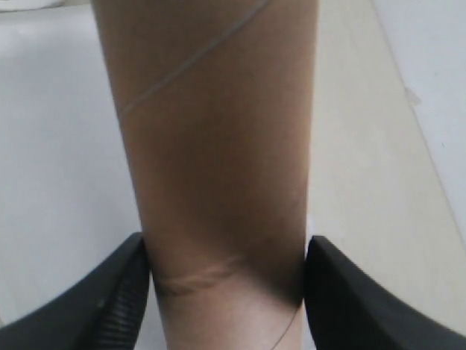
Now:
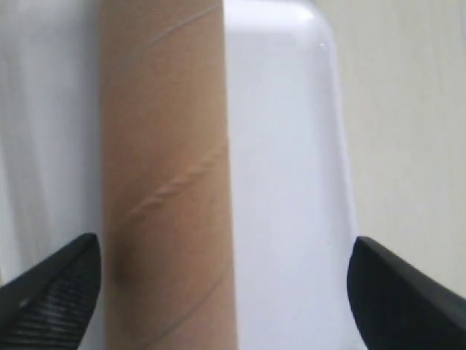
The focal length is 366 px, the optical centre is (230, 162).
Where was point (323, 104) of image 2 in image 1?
hidden
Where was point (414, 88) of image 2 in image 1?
[334, 55]
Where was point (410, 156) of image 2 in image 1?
[340, 116]
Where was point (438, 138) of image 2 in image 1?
[366, 95]
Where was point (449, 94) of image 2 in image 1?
[370, 54]
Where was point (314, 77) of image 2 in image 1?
hidden
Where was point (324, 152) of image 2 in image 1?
hidden
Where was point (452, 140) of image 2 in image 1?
[381, 95]
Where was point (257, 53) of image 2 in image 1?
hidden
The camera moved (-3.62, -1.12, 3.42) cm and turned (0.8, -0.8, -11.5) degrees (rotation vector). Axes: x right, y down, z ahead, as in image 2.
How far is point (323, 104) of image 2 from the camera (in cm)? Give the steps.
In image 1: hidden, so can't triangulate
Depth ≈ 24.6 cm
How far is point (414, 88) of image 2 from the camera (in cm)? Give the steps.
In image 1: (334, 55)
Lens distortion: small
With the camera's turn undone = (334, 55) rotated by (-0.8, 0.8, 11.5) degrees = (358, 83)
Parallax in x = 358 - 414 = -56 px
Pixels from centre = 358 - 230 = 128 px
Depth = (focal length * move right - pixels from centre * move ahead) / parallax = (366 * (-3.62) - 128 * 3.42) / (-56) = (-1324.92 - 437.76) / (-56) = -1762.68 / (-56) = 31.5 cm
